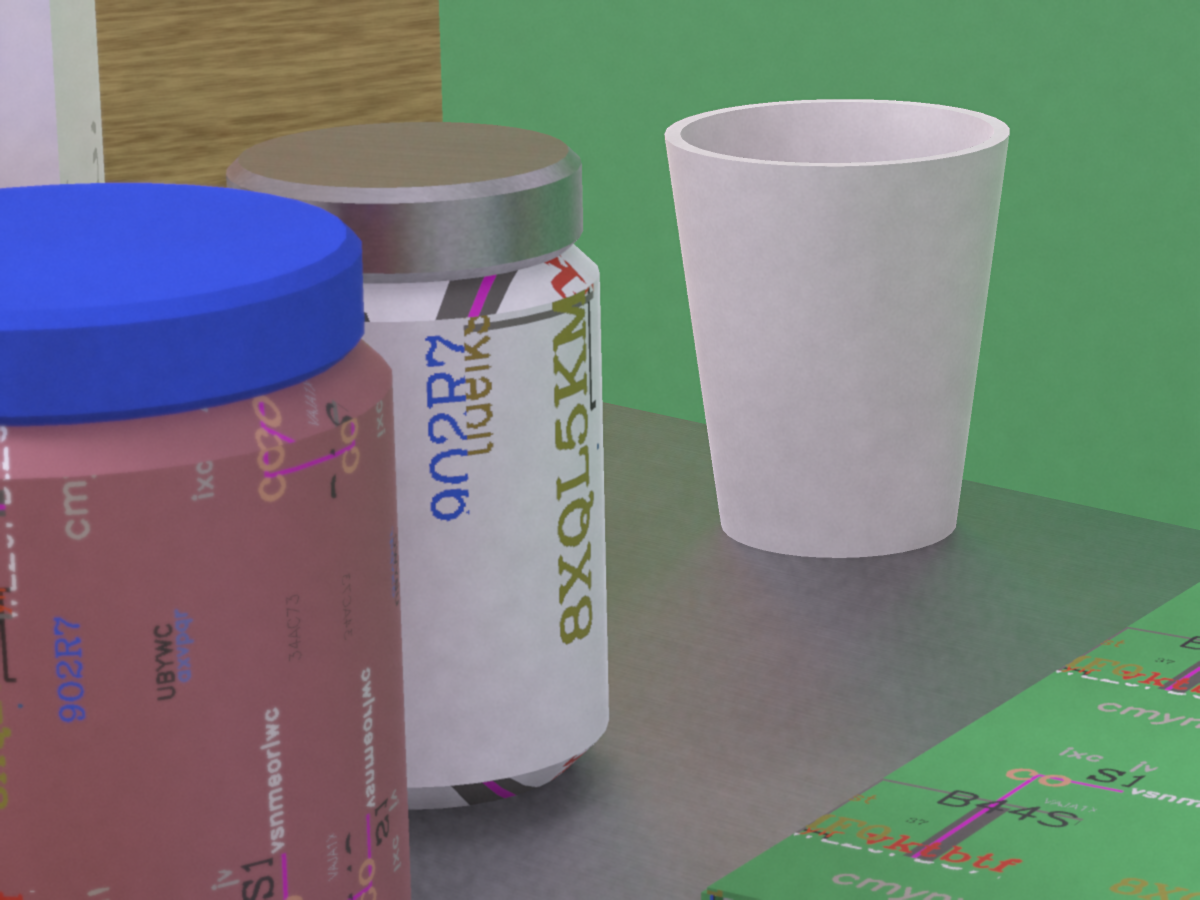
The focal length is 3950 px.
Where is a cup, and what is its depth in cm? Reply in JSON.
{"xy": [837, 312], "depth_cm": 73.8}
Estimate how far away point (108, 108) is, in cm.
362.0
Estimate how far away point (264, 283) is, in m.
0.50
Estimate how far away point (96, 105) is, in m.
0.64
